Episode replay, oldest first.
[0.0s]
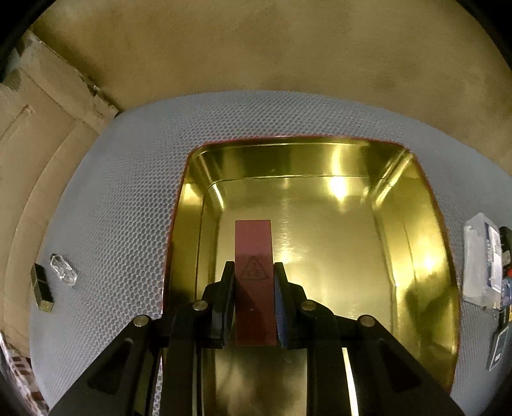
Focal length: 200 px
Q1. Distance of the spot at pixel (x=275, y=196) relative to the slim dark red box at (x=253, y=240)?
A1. Close to 2.5 inches.

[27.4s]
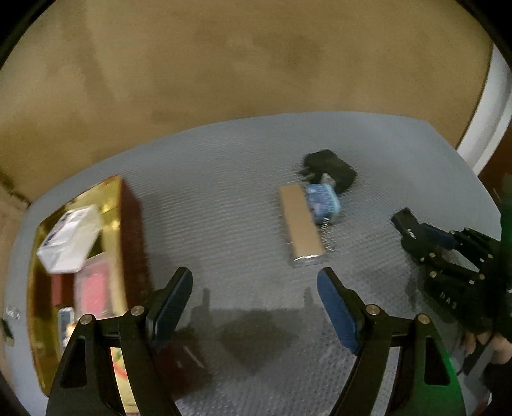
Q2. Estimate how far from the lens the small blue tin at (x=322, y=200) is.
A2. It's about 7.9 inches away.

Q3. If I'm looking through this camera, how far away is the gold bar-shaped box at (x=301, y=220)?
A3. 7.7 inches, roughly.

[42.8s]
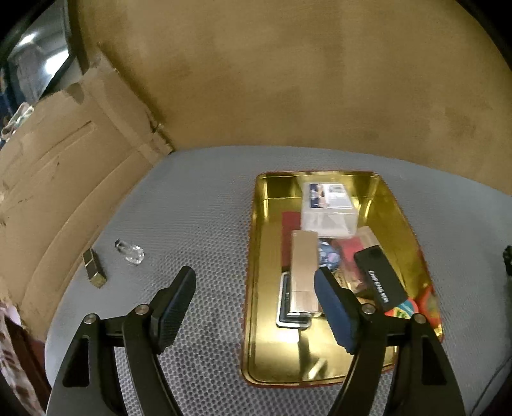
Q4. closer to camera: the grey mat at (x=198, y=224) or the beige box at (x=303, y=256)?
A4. I'd say the beige box.

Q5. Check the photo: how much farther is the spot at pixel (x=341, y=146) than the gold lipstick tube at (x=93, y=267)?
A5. Around 6.4 inches deeper.

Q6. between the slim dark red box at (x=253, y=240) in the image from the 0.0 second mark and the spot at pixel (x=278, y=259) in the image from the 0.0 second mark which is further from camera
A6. My answer is the spot at pixel (x=278, y=259) in the image from the 0.0 second mark.

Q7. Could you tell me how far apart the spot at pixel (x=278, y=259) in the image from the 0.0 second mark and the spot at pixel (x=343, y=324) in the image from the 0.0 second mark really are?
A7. They're about 3.3 inches apart.

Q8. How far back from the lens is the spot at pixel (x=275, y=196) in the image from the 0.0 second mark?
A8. Maybe 6.6 inches.

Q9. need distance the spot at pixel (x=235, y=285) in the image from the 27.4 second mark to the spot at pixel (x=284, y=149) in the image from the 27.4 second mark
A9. Roughly 8.5 inches in a straight line.

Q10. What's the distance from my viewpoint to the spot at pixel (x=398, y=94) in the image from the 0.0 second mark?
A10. It's 7.1 inches away.

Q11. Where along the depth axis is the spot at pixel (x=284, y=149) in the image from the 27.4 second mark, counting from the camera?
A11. I'd say 11.6 inches.

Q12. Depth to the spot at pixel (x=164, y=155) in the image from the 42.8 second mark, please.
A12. 17.8 inches or so.

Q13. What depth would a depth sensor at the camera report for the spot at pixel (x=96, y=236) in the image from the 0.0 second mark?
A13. About 6.3 inches from the camera.

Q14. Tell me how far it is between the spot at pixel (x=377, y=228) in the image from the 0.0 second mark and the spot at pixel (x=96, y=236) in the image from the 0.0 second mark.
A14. Roughly 11.1 inches.

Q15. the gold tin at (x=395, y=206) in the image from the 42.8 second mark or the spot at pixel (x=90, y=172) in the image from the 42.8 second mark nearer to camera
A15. The gold tin at (x=395, y=206) in the image from the 42.8 second mark, by the look of it.

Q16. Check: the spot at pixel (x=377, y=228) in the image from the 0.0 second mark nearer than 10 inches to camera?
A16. Yes

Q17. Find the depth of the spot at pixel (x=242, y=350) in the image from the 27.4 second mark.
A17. Roughly 5.8 inches from the viewpoint.

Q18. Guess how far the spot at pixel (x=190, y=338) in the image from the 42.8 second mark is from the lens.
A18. I'd estimate 6.5 inches.

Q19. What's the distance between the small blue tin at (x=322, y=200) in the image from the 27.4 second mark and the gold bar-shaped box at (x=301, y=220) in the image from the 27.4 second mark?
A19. Around 1.3 inches.

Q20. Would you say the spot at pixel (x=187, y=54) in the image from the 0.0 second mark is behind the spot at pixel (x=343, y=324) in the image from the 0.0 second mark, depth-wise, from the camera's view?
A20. Yes

